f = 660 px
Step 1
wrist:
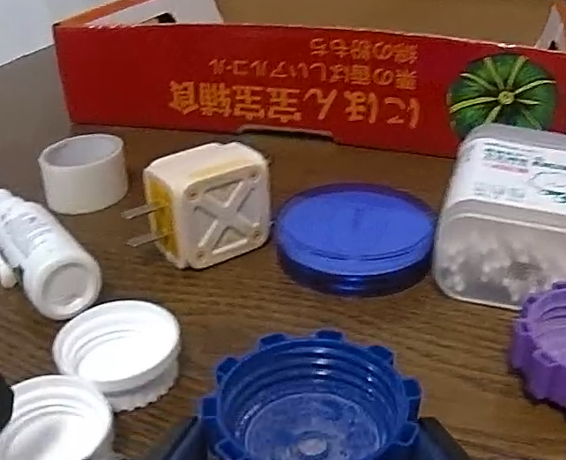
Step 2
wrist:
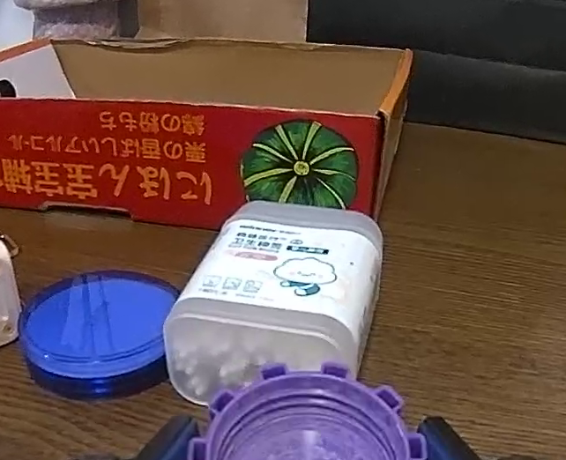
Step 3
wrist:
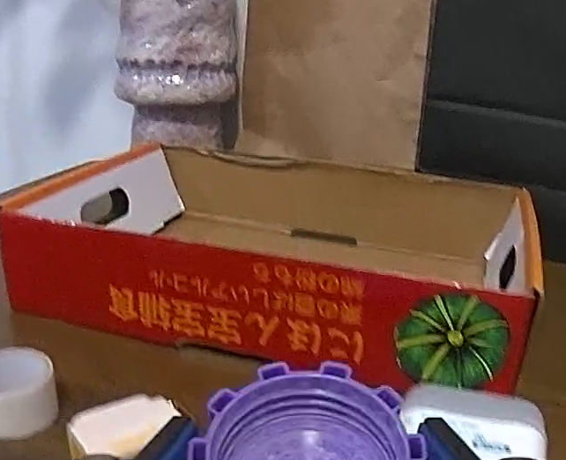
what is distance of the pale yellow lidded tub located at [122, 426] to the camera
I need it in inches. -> Around 9.5 inches
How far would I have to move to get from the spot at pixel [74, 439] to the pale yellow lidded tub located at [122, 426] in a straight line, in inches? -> Around 0.8 inches
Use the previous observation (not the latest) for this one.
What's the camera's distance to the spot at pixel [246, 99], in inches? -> Around 21.7 inches
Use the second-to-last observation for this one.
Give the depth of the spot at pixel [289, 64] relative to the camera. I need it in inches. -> Around 20.9 inches
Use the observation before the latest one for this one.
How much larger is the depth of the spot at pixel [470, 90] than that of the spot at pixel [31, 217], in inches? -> Around 7.1 inches
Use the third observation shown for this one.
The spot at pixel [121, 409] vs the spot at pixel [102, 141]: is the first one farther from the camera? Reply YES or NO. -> NO
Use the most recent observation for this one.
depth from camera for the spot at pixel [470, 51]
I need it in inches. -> Around 21.7 inches
